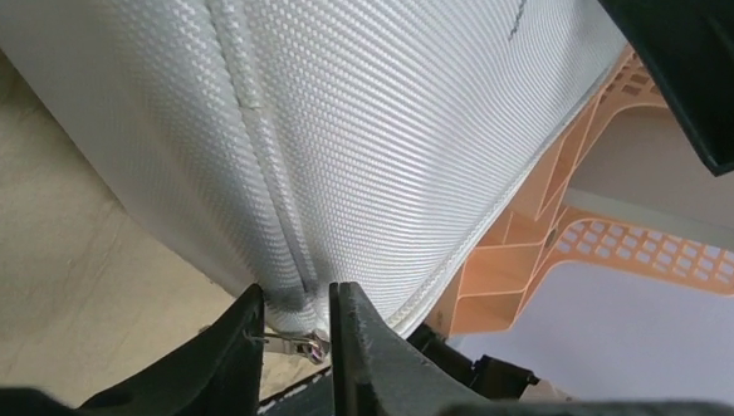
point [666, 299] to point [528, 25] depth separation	0.630 metres
